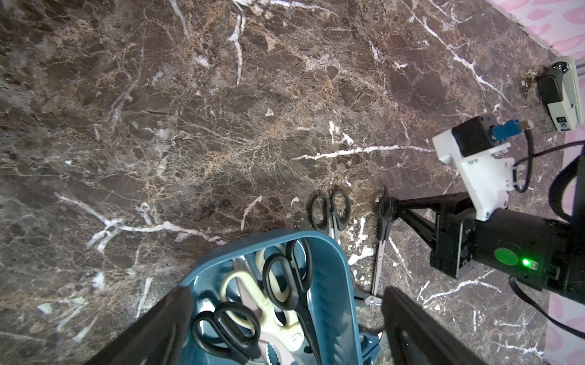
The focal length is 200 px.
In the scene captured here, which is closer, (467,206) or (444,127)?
(467,206)

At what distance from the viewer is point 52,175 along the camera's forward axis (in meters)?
0.17

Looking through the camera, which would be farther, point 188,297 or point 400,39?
point 400,39

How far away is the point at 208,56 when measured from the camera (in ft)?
0.70

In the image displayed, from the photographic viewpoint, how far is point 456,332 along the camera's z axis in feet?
1.20

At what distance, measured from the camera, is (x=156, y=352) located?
0.245ft

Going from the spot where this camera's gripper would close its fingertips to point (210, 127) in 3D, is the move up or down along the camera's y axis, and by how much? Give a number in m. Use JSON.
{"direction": "up", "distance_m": 0.104}

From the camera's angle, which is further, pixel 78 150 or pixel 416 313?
pixel 78 150

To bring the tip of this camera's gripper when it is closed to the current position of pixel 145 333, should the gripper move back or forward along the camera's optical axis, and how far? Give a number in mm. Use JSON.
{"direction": "back", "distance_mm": 29}

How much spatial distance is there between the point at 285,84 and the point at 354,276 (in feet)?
0.83

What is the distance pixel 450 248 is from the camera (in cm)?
21.1

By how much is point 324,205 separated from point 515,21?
55.5 cm

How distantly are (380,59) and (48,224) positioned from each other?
406 mm

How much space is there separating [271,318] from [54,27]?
31.6cm

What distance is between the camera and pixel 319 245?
0.21m

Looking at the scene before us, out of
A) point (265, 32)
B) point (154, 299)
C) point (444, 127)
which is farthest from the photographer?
point (444, 127)

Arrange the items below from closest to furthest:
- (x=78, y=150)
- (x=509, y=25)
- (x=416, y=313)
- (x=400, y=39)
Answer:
(x=416, y=313), (x=78, y=150), (x=400, y=39), (x=509, y=25)

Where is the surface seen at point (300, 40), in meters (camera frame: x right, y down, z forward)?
(0.018, -0.161, 0.249)

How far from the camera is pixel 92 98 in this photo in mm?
180

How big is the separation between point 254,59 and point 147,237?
0.20 meters

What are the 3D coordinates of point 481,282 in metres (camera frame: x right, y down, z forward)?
(0.371, 0.178, 0.388)

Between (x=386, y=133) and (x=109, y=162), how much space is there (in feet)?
1.08

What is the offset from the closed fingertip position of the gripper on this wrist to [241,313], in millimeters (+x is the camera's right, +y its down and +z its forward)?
(-42, 64, 96)

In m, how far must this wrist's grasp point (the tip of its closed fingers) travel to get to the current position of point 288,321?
0.17

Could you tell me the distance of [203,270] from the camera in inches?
6.00

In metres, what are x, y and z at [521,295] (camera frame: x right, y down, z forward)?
(0.214, 0.096, 0.186)

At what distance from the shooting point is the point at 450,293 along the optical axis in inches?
14.02
